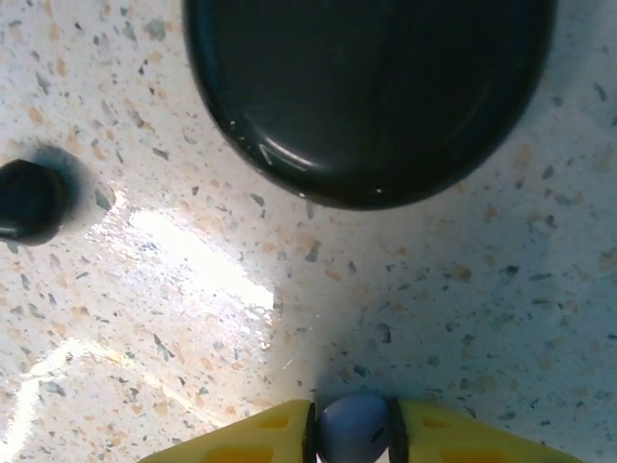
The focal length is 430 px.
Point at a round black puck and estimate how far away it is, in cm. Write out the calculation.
Position in the image: (368, 97)
Endpoints: (205, 104), (527, 104)
Size in the image = 527 - 205 = 322 px
Real size: about 4.4 cm
Distance from the camera = focal length * real size / size in the image = 430 * 4.4 / 322 = 5.9 cm
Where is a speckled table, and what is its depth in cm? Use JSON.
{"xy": [541, 326], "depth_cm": 8.0}
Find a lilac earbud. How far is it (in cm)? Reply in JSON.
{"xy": [354, 430], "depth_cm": 8.4}
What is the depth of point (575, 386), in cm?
8.4
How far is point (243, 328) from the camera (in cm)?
9.1
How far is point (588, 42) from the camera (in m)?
0.064
